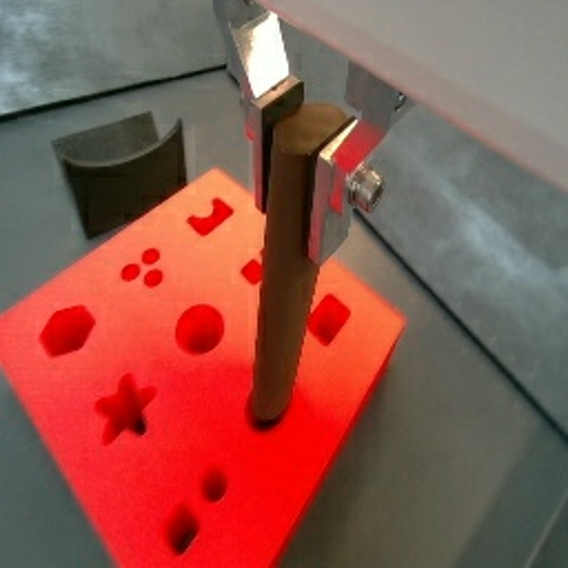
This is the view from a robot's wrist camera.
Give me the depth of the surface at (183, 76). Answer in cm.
approximately 58.3 cm
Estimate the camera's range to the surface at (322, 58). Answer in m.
approximately 0.496 m
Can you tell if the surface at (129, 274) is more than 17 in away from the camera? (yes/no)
no
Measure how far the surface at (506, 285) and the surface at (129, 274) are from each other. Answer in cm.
approximately 34.8 cm
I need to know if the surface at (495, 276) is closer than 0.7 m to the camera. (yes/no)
yes
